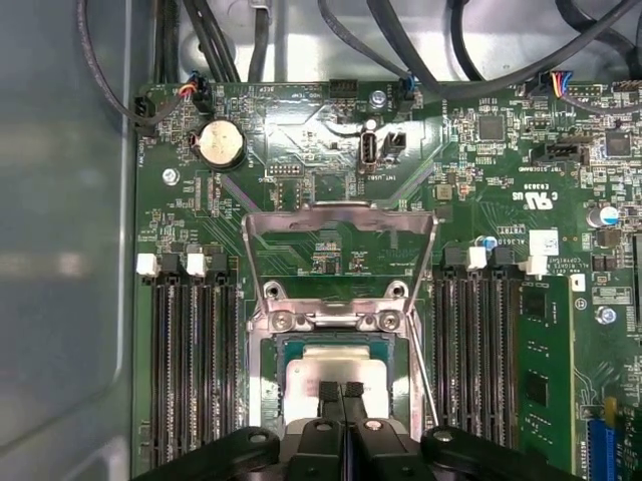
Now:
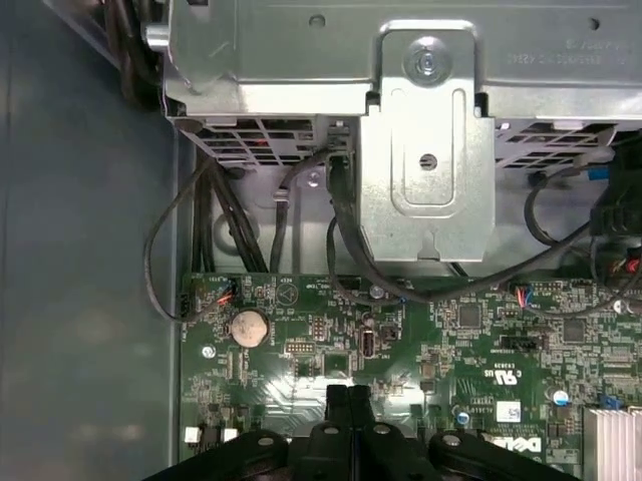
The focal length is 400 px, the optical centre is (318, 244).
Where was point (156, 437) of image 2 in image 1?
[100, 263]
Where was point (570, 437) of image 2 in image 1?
[620, 272]
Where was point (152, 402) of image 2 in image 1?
[93, 210]
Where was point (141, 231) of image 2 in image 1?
out of view
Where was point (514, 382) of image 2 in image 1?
[549, 206]
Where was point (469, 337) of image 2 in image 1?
[492, 152]
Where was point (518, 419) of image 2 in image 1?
[555, 251]
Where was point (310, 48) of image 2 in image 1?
out of view
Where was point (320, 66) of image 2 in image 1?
out of view
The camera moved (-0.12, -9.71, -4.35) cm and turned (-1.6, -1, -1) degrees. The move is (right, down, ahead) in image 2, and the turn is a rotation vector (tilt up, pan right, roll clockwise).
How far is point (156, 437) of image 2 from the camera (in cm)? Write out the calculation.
In image 1: (100, 263)
Lens distortion: small
With the camera's turn undone = (100, 263) rotated by (1.6, 1, 1) degrees = (109, 248)
Shift in y = 248 - 437 = -189 px
Pixels from centre = 248 - 244 = 4 px
Depth = (focal length * move down - pixels from centre * move ahead) / shift = (400 * (-9.71) - 4 * (-4.35)) / (-189) = (-3884 - (-17.4)) / (-189) = -3866.6 / (-189) = 20.5 cm
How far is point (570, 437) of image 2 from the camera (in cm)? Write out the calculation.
In image 1: (620, 272)
Lens distortion: small
With the camera's turn undone = (620, 272) rotated by (1.6, 1, 1) degrees = (630, 266)
Shift in y = 266 - 437 = -171 px
Pixels from centre = 266 - 244 = 22 px
Depth = (focal length * move down - pixels from centre * move ahead) / shift = (400 * (-9.71) - 22 * (-4.35)) / (-171) = (-3884 - (-95.7)) / (-171) = -3788.3 / (-171) = 22.2 cm
